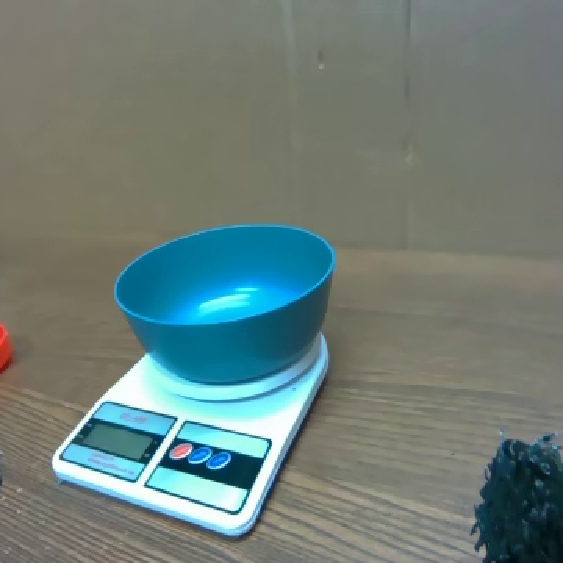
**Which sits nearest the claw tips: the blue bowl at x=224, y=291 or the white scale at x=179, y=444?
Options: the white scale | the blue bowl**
the white scale

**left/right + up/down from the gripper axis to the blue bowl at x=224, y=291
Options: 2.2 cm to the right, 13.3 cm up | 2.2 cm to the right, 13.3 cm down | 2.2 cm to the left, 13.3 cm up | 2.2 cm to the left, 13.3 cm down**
2.2 cm to the left, 13.3 cm down

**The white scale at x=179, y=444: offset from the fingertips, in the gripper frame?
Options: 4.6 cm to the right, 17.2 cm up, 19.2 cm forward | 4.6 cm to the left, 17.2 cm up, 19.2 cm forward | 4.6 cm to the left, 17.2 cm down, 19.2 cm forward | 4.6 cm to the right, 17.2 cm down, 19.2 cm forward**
4.6 cm to the left, 17.2 cm down, 19.2 cm forward

